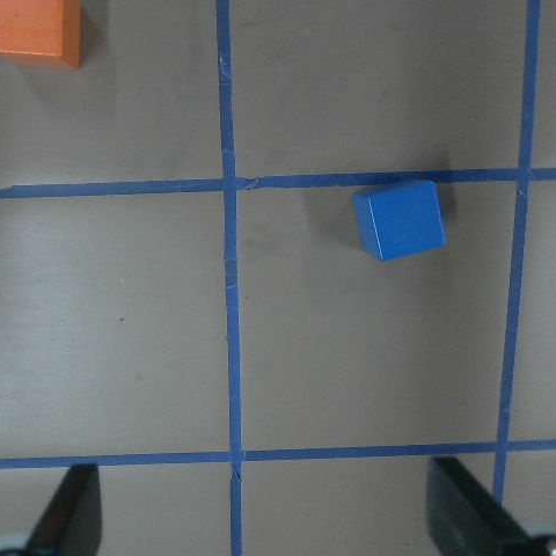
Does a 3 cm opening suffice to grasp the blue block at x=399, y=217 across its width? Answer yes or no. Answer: no
